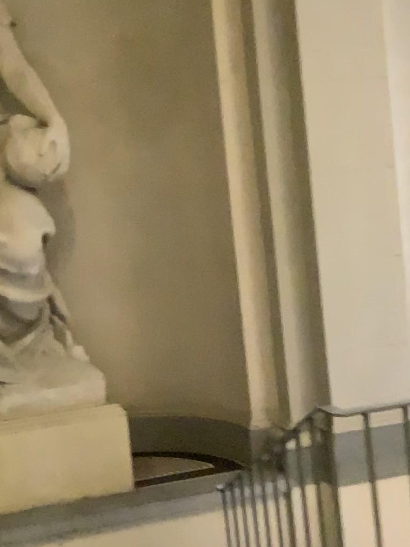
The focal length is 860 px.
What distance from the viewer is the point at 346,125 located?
4903 millimetres

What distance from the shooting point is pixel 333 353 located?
16.4ft

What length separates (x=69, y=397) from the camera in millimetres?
4883

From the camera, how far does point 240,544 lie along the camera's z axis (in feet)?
10.0

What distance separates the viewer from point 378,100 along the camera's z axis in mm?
4988

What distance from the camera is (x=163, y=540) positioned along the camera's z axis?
15.6 ft

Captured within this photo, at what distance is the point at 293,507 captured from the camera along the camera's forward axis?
8.04ft
